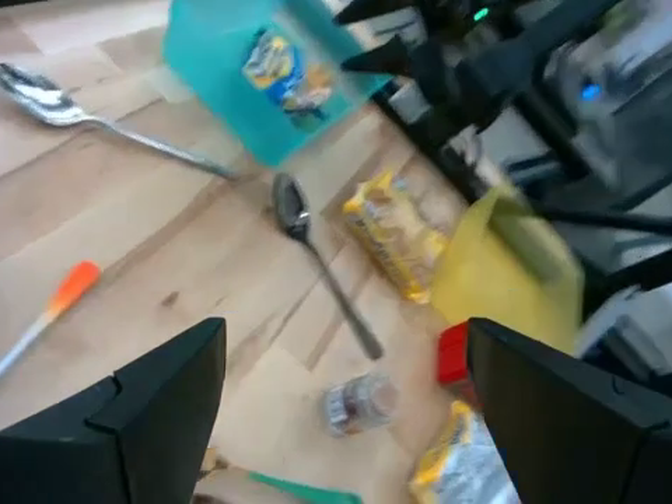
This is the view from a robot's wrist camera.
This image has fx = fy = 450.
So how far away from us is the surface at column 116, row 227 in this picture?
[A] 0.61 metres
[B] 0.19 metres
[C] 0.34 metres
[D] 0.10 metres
[C]
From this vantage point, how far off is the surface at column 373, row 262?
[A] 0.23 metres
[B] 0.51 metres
[B]
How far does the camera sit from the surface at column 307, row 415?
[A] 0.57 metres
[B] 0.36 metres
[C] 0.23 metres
[B]
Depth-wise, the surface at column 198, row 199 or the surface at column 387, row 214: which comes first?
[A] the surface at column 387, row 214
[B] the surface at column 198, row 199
[B]
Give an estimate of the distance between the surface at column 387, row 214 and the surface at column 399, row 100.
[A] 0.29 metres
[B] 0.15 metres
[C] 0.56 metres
[A]
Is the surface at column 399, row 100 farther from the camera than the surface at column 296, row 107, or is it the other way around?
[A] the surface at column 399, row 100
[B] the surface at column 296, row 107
[A]
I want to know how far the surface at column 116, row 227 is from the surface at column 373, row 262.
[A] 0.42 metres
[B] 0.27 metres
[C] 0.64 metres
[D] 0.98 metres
[B]
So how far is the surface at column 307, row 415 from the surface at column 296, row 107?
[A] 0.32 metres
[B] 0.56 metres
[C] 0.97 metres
[A]
